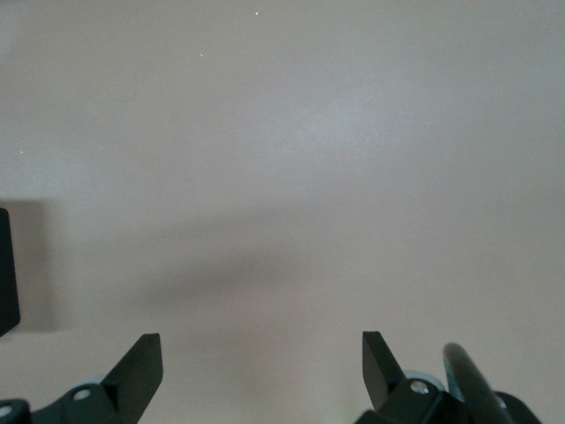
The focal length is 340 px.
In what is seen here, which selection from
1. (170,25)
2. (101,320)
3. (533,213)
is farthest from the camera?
(101,320)

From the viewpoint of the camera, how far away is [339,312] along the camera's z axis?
64.1 centimetres

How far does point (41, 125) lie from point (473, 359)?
2.973 feet

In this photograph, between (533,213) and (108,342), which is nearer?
(533,213)

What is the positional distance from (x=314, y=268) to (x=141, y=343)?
503 mm

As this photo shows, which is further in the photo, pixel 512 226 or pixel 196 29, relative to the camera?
pixel 512 226

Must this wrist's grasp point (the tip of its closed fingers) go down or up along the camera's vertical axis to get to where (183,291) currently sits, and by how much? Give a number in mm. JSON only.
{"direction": "down", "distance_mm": 86}

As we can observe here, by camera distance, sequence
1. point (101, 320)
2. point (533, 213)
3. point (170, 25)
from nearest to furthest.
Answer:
point (170, 25)
point (533, 213)
point (101, 320)

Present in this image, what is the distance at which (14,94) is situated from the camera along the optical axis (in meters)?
0.59

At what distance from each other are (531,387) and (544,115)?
515 millimetres

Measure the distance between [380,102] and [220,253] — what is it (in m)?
0.39

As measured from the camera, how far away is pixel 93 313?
0.65 meters

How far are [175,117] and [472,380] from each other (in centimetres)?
58.7

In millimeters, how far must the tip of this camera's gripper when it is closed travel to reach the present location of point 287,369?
552

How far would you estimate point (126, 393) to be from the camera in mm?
117

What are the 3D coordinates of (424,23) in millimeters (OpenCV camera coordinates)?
(233, -317, 565)

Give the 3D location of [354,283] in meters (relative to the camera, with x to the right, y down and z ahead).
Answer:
(0.129, 0.131, 0.633)

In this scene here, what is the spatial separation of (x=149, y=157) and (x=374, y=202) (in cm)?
40.8

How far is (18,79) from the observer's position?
58.5cm

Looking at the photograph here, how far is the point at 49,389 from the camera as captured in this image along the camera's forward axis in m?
0.67

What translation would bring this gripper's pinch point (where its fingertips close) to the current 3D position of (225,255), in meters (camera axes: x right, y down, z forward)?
(-0.098, 0.018, 0.464)

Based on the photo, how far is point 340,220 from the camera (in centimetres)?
61.5

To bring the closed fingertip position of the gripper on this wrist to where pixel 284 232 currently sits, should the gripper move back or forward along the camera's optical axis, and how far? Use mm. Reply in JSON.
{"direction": "forward", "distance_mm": 456}

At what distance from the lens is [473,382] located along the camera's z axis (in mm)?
107

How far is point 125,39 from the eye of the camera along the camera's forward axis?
57.4cm

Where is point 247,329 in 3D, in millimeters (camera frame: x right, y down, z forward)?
(-71, 221, 648)

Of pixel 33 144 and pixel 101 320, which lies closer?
pixel 33 144
